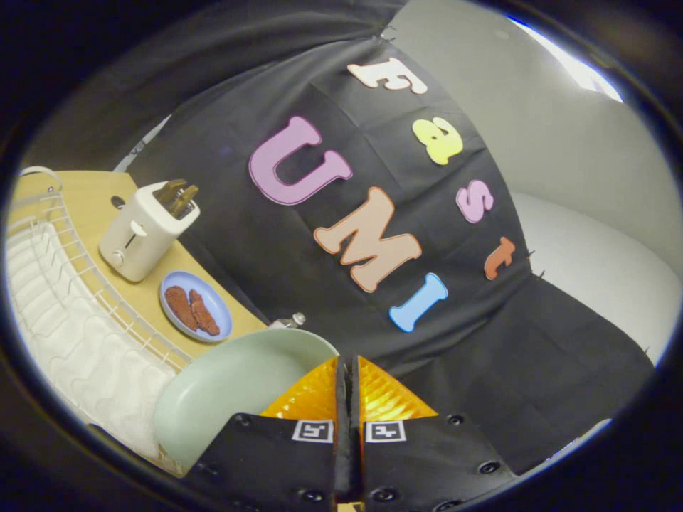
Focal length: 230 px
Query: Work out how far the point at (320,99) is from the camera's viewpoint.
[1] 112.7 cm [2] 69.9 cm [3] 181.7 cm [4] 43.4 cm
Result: [2] 69.9 cm
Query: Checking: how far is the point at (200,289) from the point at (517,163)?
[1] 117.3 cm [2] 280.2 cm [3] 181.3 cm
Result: [2] 280.2 cm
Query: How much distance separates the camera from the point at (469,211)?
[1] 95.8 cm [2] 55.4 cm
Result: [1] 95.8 cm
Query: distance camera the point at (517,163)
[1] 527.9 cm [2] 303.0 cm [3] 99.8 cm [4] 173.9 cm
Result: [4] 173.9 cm
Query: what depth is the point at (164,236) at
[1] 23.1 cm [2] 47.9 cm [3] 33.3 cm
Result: [3] 33.3 cm
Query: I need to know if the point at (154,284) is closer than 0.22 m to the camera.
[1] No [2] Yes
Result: [1] No
